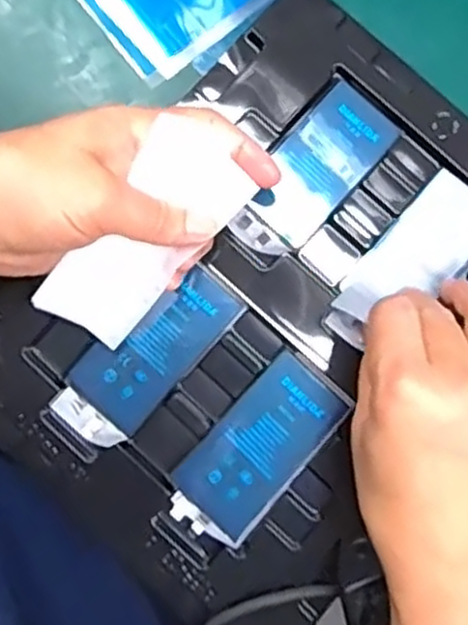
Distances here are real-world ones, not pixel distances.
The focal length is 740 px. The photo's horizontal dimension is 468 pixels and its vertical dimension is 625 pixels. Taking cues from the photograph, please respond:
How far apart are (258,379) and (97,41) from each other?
20.9 centimetres

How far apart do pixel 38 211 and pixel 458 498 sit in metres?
0.192

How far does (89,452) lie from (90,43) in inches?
8.64

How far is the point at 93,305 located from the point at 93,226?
51mm

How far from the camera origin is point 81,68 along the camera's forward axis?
40.7 centimetres

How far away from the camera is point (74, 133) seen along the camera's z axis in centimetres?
29.3

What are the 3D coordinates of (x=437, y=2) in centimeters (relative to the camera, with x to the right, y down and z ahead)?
(12.0, -18.3, 40.6)

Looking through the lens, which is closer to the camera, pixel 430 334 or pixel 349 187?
pixel 430 334

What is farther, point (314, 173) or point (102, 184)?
point (314, 173)

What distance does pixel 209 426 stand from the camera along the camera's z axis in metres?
0.381

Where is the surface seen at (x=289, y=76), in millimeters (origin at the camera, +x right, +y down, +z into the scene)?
(29, -122, 368)

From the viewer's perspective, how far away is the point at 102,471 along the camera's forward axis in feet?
1.262

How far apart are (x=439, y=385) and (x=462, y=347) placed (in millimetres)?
26

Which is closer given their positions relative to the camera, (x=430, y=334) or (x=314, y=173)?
(x=430, y=334)

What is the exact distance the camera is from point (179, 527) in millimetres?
376

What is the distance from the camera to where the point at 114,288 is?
1.091 feet

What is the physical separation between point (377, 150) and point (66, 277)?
16.6 cm

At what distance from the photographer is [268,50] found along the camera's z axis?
0.366 m

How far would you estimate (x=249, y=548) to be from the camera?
1.231 ft

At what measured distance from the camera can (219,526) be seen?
0.378m

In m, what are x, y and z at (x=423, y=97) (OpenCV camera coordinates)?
(0.098, -0.112, 0.365)
